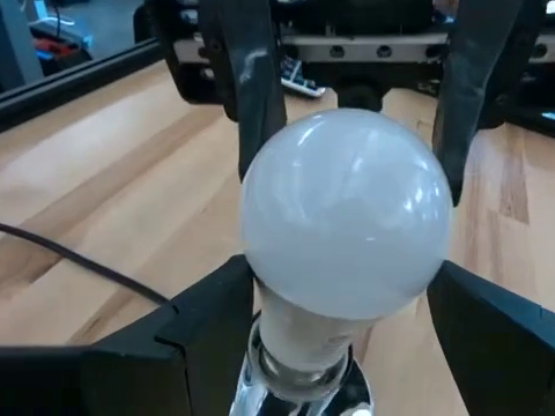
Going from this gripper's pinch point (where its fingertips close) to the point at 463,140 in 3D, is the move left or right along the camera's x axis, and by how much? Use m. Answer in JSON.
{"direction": "right", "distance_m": 0.042}

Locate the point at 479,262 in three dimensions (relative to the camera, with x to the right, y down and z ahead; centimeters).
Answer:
(16.1, 4.4, 28.5)

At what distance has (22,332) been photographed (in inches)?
7.97

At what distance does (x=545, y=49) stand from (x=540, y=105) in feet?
0.086

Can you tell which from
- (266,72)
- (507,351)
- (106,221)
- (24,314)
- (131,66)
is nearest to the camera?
(507,351)

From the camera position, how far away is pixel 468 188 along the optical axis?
36.1 centimetres

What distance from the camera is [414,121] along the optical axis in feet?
1.468

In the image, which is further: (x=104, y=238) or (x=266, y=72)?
(x=104, y=238)

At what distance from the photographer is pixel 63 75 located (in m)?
0.370

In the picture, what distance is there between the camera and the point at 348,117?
0.091 m

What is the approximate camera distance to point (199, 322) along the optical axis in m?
0.068

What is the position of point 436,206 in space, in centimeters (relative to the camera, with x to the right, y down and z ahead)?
(3.7, 0.0, 8.3)

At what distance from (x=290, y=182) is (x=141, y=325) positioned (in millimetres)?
41

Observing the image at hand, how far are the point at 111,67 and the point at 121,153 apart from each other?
0.138 meters

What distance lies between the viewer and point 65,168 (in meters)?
0.302

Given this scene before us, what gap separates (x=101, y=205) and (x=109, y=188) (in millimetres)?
18

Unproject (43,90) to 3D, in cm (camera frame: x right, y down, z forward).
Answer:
(-20.9, -10.5, 35.0)

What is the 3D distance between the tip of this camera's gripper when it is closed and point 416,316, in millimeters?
160

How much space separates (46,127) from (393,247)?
0.350m

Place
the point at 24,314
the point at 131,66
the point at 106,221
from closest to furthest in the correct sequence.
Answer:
1. the point at 24,314
2. the point at 106,221
3. the point at 131,66

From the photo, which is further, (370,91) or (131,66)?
(131,66)

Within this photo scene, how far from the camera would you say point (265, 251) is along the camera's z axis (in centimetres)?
8.7

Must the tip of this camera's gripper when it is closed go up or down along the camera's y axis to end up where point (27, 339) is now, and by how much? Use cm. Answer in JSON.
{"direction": "down", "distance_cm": 4.7}

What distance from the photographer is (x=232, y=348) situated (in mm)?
87

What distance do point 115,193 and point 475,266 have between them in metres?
0.283

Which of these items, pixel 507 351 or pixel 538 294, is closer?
pixel 507 351

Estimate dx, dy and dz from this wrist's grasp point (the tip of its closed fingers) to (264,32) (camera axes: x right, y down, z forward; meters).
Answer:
(-0.023, -0.084, 0.029)
